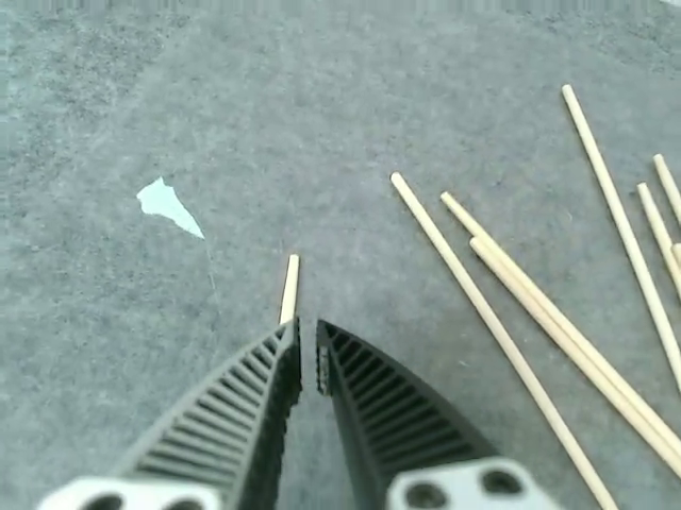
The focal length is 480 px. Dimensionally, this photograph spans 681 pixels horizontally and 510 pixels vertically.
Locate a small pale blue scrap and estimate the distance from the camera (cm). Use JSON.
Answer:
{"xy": [168, 205], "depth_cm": 22.6}

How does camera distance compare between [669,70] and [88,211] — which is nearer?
[88,211]

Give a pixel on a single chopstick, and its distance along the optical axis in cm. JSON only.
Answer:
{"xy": [288, 286], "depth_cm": 21.7}

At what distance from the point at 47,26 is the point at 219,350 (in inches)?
8.16

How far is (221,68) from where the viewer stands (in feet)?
0.88

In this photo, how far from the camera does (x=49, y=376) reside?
0.19 m

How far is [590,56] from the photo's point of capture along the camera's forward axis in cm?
32.1

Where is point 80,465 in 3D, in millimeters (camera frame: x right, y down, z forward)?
(-95, 77, 176)

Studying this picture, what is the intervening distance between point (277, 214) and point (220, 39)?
11.9 cm

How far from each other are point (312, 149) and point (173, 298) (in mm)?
104

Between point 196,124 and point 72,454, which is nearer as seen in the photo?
point 72,454

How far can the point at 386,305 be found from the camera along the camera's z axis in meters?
0.22

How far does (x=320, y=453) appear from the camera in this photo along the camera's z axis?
19.0 cm

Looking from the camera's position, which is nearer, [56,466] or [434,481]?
[434,481]

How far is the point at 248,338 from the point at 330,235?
0.06 m

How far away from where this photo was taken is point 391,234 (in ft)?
0.78

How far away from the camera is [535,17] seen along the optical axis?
1.083ft

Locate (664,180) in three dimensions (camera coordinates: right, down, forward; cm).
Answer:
(18.7, -4.4, 27.6)

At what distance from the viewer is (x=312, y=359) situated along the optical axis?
0.20 m
